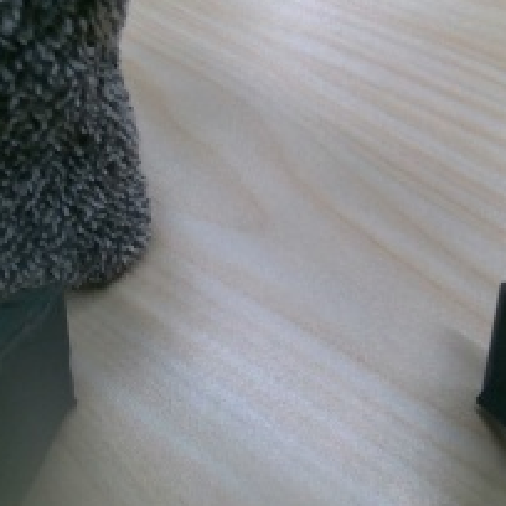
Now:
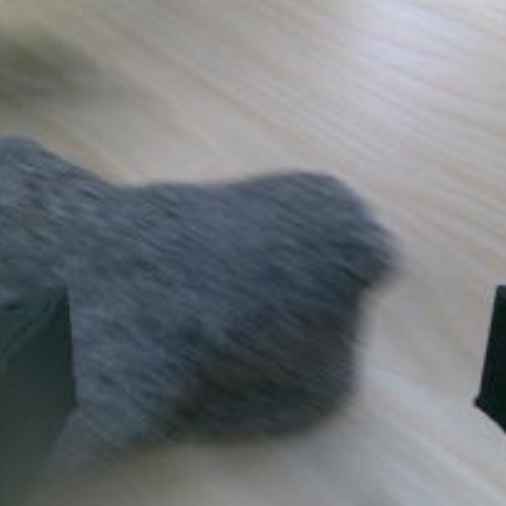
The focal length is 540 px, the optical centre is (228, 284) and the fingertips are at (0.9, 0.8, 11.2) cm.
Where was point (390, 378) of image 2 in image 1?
[199, 225]
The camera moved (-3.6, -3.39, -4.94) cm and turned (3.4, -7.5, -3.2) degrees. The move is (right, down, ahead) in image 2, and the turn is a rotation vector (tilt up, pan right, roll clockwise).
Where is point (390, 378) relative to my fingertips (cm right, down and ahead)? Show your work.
Same point in image 1: (199, 225)
Lens distortion: small
With the camera's turn undone = (199, 225) rotated by (-3.4, 7.5, 3.2) degrees = (272, 258)
Parallax in y = 258 − 378 = -120 px
Pixels from centre = 258 − 284 = -26 px
Depth = (focal length × move down − pixels from centre × move ahead) / parallax = (540 × (-3.39) − (-26) × (-4.94)) / (-120) = (-1830.6 − 128.44) / (-120) = -1959.04 / (-120) = 16.3 cm
Right of the camera = (x − centre x) × depth / focal length = (390 − 228) × 16.3 / 540 = 4.9 cm
Down from the camera = (y − centre y) × depth / focal length = (378 − 284) × 16.3 / 540 = 2.8 cm
Offset = (right, down, depth) − fingertips = (4.9, 2.8, 16.3) − (0.9, 0.8, 11.2) = (4.0, 2.0, 5.1) cm
If I closed now, would that point be between the fingertips? no
